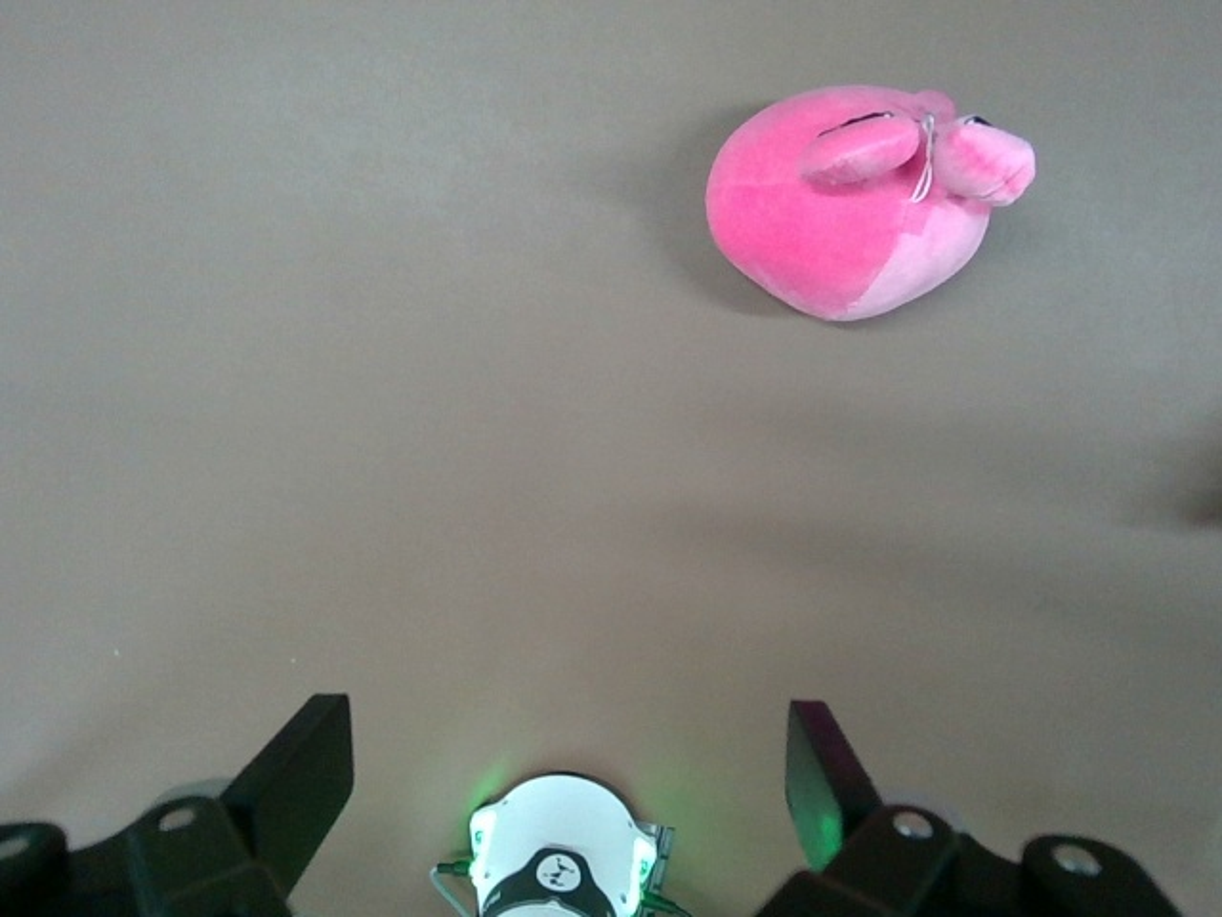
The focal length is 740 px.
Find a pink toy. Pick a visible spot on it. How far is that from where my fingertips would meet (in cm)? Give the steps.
Where the fingertips would meet: at (569, 746), depth ≈ 16.4 cm
Pink toy: at (850, 199), depth ≈ 43.0 cm
Forward = object depth - fingertip depth = 43.0 - 16.4 = 26.6 cm
Right of the fingertips ≈ 14.7 cm
Down from the fingertips ≈ -21.8 cm
Total distance = sqrt(forward^2 + right^2 + down^2) = sqrt(26.6^2 + 14.7^2 + (-21.8)^2) = 37.4 cm
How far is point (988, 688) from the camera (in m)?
0.659
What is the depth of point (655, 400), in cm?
61.0
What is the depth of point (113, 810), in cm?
76.0
